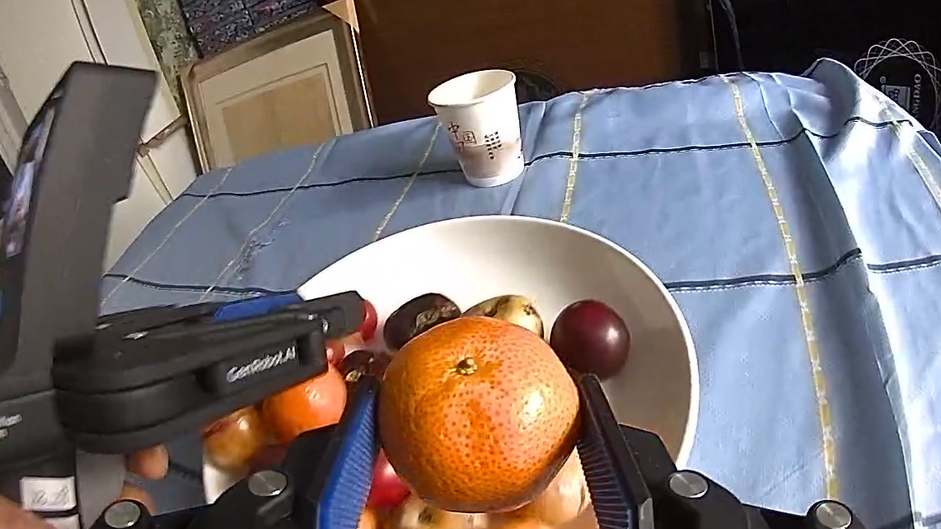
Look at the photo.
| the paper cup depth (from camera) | 392mm |
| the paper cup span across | 61mm |
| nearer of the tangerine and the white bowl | the tangerine |
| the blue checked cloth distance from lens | 231mm |
